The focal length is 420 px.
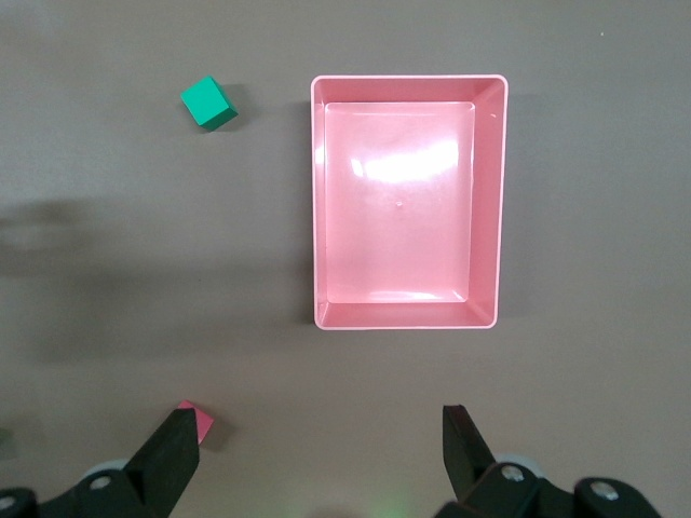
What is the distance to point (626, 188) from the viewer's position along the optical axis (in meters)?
0.618

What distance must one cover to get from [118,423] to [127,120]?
486 mm

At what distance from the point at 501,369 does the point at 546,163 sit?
1.067 ft

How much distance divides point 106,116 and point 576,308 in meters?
0.768

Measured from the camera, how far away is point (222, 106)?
0.559 m

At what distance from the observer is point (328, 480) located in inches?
27.45

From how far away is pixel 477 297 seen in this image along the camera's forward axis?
0.610m

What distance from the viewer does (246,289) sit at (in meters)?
0.648

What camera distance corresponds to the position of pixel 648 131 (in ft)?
1.985

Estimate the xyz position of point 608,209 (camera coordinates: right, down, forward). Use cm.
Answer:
(39.2, -7.6, 62.3)

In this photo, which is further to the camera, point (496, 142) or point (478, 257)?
point (478, 257)

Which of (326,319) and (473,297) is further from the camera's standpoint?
(473,297)

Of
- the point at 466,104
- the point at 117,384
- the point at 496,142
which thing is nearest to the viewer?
the point at 496,142

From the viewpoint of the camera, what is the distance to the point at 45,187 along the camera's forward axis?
2.052 ft

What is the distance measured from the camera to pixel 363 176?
0.620 meters

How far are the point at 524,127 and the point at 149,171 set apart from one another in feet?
1.828

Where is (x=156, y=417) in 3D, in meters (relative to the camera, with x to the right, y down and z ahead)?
(-0.316, 0.258, 0.682)

